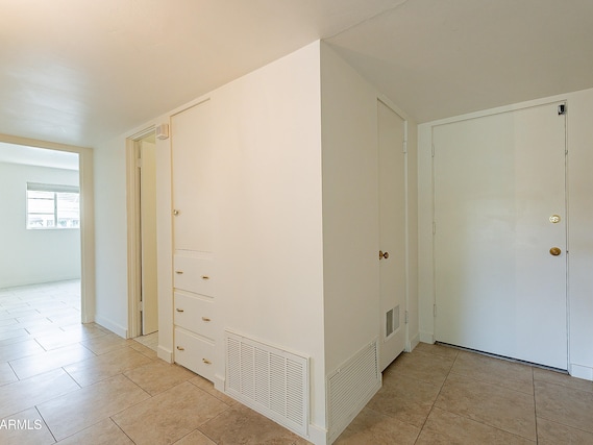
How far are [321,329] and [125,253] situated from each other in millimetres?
2675

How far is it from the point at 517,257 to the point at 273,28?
2.65 m

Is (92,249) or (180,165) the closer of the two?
(180,165)

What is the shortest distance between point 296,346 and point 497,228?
7.04 feet

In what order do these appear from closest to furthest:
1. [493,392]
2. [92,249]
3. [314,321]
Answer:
[314,321], [493,392], [92,249]

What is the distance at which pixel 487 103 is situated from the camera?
248 centimetres

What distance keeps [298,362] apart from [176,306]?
57.6 inches

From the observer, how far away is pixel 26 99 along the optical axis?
237 centimetres

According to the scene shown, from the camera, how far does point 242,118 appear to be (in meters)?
2.02

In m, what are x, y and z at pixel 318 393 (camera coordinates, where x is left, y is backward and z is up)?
(-0.13, -1.64, -0.97)

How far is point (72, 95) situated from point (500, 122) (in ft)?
11.9

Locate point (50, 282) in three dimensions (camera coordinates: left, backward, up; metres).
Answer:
(5.28, -6.28, -1.30)

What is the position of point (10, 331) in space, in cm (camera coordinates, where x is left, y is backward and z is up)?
(340, -349, -130)

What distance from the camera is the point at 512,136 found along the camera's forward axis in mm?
2523

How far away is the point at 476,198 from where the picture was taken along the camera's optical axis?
2.71 meters

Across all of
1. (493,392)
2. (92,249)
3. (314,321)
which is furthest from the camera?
(92,249)

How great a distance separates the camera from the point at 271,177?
1834 millimetres

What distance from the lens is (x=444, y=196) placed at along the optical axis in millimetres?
2878

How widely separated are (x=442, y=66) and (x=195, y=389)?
2915 mm

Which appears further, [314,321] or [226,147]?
[226,147]

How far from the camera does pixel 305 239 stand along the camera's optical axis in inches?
65.8

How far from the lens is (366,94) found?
2064 millimetres

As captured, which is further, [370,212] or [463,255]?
[463,255]
